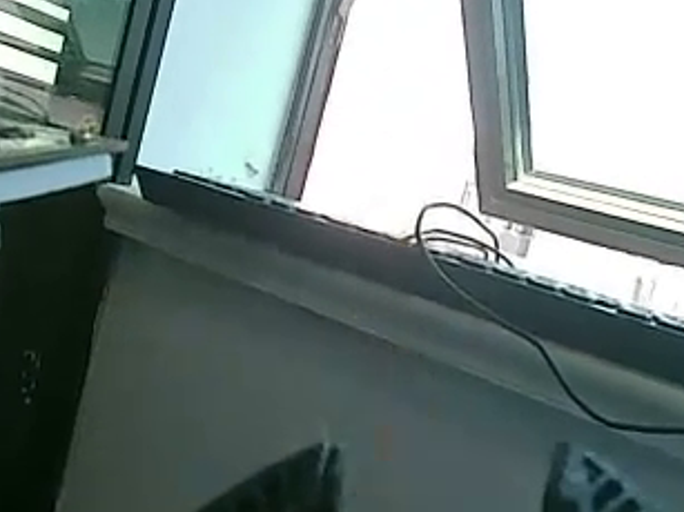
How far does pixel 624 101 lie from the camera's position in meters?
0.795

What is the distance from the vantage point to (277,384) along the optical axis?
63.9 cm

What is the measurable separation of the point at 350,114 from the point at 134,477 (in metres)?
0.333

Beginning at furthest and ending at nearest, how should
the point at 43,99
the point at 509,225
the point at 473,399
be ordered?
the point at 509,225, the point at 43,99, the point at 473,399

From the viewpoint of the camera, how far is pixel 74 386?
2.589 ft

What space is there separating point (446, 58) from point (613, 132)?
0.526 ft

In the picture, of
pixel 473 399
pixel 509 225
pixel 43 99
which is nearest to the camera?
pixel 473 399

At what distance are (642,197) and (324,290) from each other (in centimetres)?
33.5

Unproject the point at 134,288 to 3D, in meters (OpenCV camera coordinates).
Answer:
(-0.150, 0.024, 0.746)

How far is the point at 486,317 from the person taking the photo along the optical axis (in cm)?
49.2

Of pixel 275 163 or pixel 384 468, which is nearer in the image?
pixel 384 468

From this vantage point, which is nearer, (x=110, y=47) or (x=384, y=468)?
(x=384, y=468)

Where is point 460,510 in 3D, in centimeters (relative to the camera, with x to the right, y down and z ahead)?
(6.4, 13.8, 53.8)

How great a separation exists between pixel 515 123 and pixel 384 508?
0.409 m

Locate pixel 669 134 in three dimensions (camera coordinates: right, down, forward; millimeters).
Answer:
(257, -96, 775)

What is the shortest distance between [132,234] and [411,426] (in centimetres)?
26.1

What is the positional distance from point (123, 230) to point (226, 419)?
0.505ft

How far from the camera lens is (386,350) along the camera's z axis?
578 millimetres

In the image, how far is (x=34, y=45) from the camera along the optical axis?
71.0 cm

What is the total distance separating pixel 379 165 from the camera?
0.856m

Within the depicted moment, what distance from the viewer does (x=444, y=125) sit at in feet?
2.895

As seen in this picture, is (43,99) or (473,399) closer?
(473,399)

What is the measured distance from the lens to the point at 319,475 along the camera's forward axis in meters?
0.120
